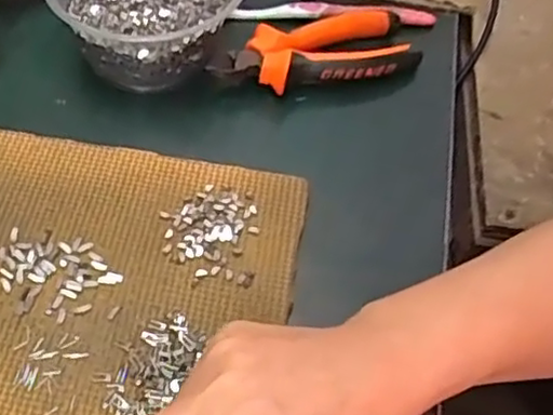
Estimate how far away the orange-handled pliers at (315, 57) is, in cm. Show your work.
Edge pixels: (215, 77), (410, 43)
True size across the view: about 14.2 cm
Apparent size = sqrt((410 - 215)^2 + (77 - 43)^2) = 198 px
Focal length: about 710 px
Distance = focal length * true size / apparent size = 710 * 14.2 / 198 = 50.9 cm
